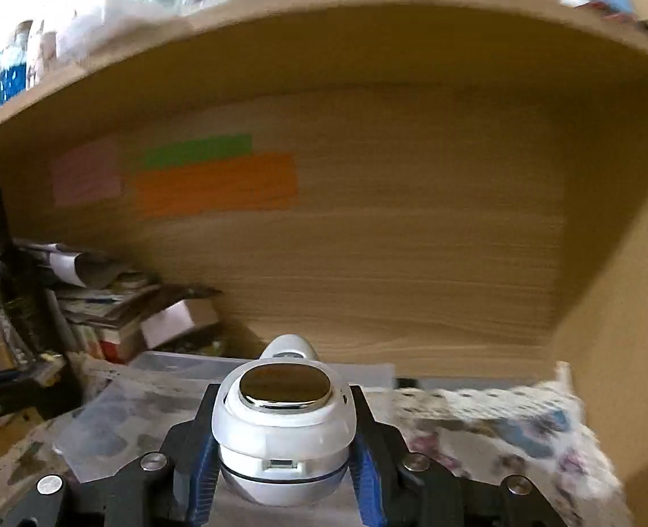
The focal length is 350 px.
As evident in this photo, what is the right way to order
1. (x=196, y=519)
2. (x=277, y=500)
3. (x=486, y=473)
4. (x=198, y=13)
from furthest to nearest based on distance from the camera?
(x=486, y=473) > (x=198, y=13) > (x=277, y=500) > (x=196, y=519)

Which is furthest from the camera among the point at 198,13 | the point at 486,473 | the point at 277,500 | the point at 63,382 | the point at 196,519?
the point at 63,382

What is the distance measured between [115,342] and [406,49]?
1.349 ft

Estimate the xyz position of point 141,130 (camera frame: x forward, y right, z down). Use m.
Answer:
(0.385, -0.226, -0.179)

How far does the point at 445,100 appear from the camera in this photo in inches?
13.04

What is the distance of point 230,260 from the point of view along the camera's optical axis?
0.421 metres

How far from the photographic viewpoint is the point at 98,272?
0.394m

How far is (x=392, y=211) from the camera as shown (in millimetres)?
376

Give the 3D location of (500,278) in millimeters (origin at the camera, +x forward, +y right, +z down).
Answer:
(374, 207, 12)

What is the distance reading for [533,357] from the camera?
390mm

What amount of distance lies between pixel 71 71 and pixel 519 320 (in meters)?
0.496

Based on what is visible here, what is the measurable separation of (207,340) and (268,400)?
339 millimetres

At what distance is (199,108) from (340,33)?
0.243 m

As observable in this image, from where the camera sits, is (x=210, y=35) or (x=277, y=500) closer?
(x=277, y=500)

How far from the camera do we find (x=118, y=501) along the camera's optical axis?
2.02 inches

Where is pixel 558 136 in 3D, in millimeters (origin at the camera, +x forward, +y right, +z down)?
(315, 268, -152)

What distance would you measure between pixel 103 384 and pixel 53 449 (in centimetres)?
11.2

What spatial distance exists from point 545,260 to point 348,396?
1.204 feet

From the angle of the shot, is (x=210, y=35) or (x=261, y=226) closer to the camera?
(x=210, y=35)

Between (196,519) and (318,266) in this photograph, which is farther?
(318,266)

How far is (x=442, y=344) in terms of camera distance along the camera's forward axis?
40.8 cm

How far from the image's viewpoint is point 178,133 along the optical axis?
1.250 ft

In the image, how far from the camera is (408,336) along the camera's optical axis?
1.352ft
